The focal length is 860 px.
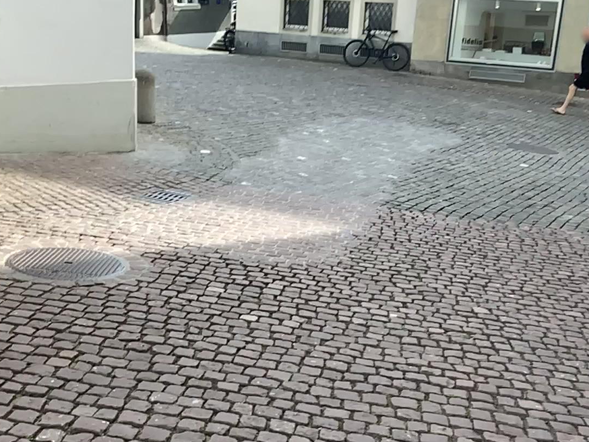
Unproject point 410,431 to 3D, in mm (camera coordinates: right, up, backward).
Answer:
(434, -794, -3254)

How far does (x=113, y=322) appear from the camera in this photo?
4070 millimetres

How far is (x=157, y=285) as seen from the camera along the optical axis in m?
4.73

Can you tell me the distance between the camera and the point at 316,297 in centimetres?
482

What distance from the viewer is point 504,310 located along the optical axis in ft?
16.4

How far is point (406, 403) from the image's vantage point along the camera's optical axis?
3.52 m

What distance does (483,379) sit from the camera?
3.89 meters

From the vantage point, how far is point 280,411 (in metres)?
3.29

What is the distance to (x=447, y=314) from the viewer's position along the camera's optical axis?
4784mm

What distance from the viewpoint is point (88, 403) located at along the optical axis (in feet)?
10.4
